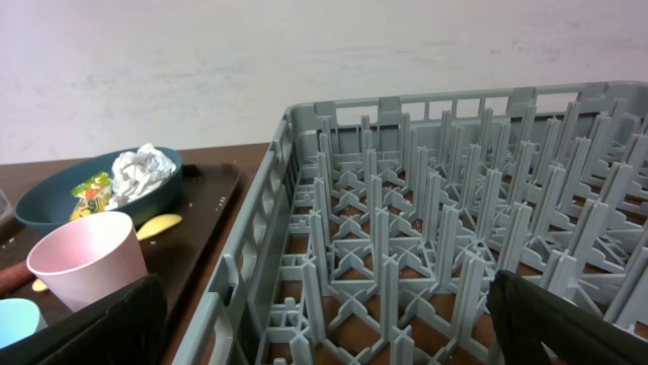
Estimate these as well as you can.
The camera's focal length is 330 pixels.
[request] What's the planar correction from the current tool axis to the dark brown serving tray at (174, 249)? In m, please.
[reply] 0.170 meters left / 0.158 meters down
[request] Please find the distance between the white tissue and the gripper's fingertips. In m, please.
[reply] Around 0.448 meters
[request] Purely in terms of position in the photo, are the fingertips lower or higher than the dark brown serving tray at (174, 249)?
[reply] Lower
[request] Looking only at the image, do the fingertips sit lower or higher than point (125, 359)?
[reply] Higher
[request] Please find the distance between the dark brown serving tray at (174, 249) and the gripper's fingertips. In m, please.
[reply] Around 0.332 meters
